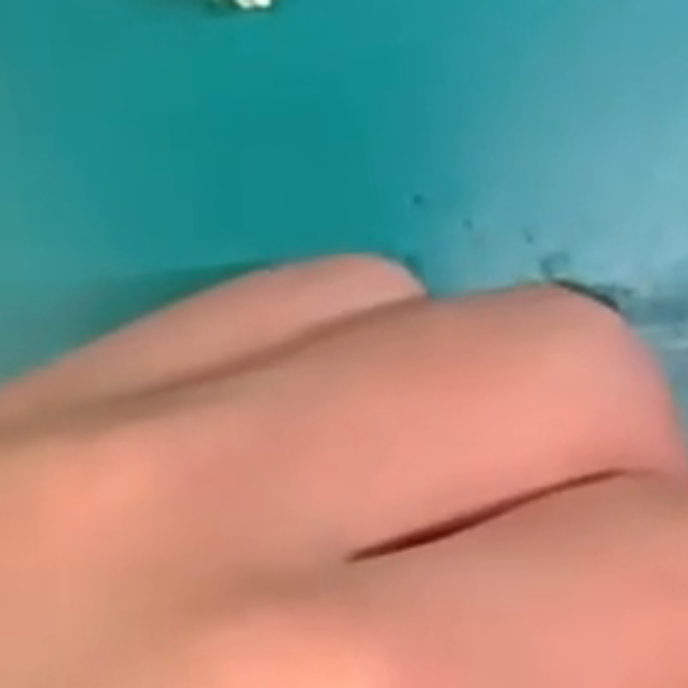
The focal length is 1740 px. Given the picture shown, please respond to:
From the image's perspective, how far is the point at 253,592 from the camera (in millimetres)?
126

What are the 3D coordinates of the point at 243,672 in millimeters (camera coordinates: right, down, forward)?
(-7, 23, 123)

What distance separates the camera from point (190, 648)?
12.4cm

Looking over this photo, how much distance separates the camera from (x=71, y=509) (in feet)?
0.428

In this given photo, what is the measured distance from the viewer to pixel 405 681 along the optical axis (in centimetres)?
12.8

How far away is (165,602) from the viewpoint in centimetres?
12.6

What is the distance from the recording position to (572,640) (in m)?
0.141

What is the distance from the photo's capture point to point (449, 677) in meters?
0.131

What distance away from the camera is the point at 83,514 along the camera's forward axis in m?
0.130

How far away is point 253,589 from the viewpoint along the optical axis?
0.126 meters
